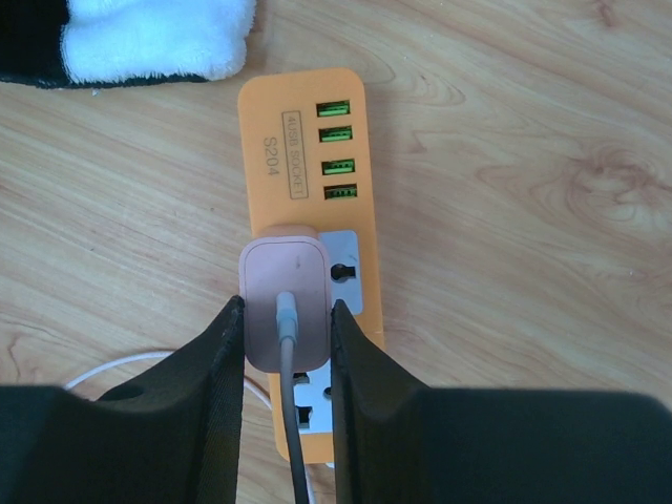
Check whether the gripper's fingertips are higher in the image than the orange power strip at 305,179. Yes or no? No
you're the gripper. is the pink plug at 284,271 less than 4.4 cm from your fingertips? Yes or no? Yes
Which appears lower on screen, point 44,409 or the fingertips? Point 44,409
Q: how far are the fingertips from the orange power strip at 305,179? 2.0 in
